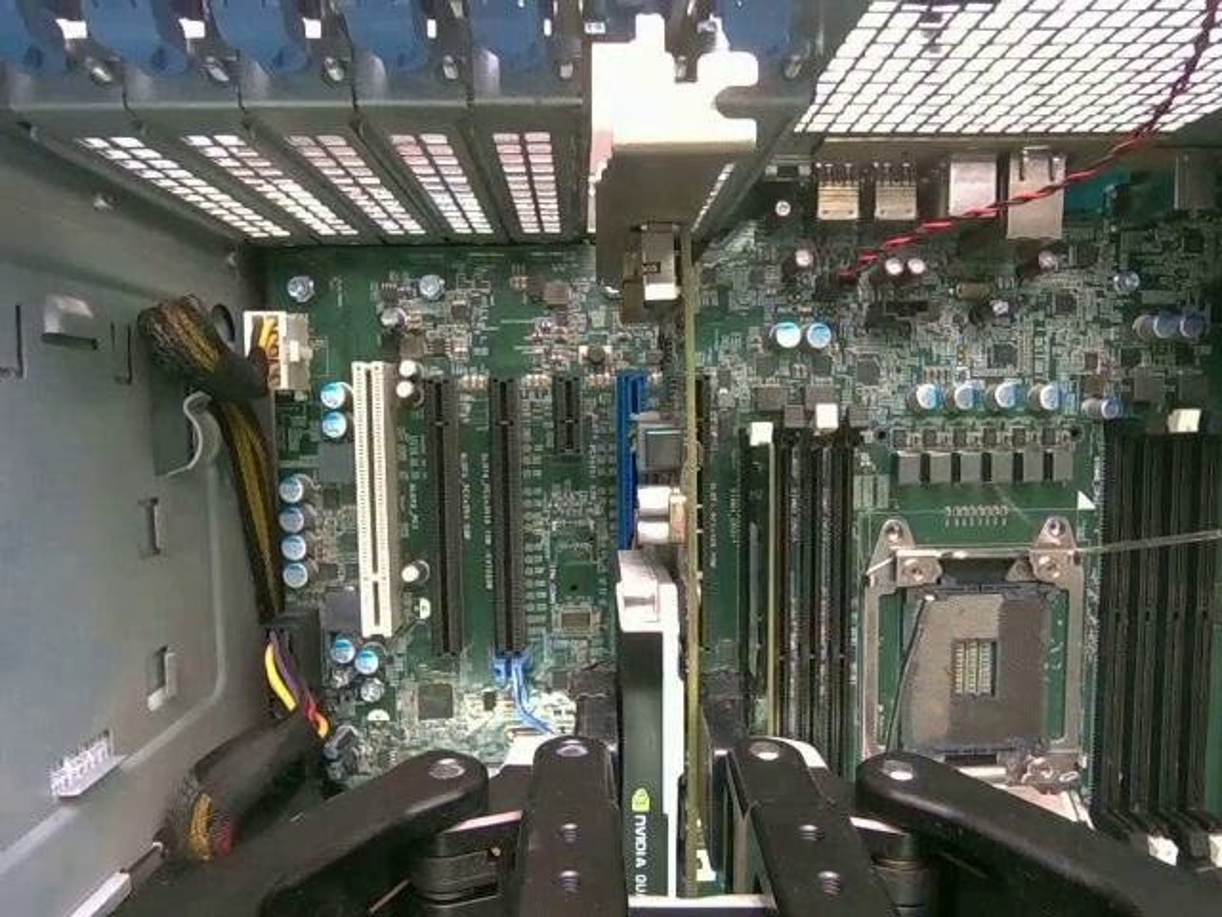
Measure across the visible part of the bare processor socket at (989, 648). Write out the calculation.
True size: about 7.7 cm
Edge pixels: (861, 647), (1083, 650)
Apparent size = sqrt((1083 - 861)^2 + (650 - 647)^2) = 222 px
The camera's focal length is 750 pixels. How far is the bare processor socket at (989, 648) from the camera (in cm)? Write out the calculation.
Depth = focal length * true size / apparent size = 750 * 7.7 / 222 = 26.0 cm
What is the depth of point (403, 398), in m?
0.234
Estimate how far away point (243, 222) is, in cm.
20.9
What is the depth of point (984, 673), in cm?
25.4
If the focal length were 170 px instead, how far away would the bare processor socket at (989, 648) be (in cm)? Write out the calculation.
Depth = focal length * true size / apparent size = 170 * 7.7 / 222 = 5.9 cm
